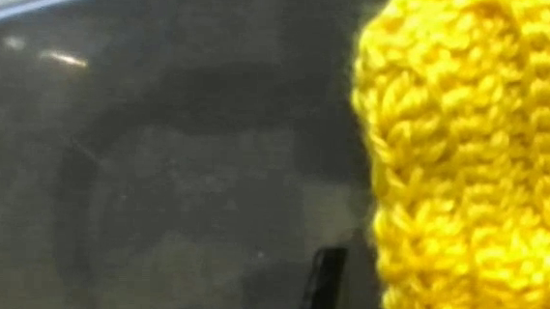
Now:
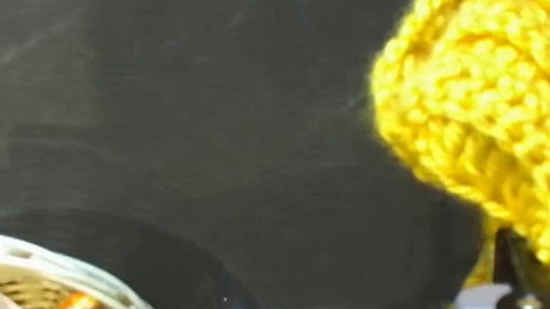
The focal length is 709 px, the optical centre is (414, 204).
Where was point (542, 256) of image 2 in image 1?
moved
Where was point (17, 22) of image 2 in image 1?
out of view
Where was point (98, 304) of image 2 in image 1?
out of view
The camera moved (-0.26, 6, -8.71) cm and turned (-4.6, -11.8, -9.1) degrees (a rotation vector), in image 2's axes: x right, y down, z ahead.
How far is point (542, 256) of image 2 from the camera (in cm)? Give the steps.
Match in image 1: it moved, so can't triangulate
Depth ≈ 15.6 cm
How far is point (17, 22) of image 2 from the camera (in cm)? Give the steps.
Match in image 1: out of view, so can't triangulate
Depth ≈ 25.1 cm
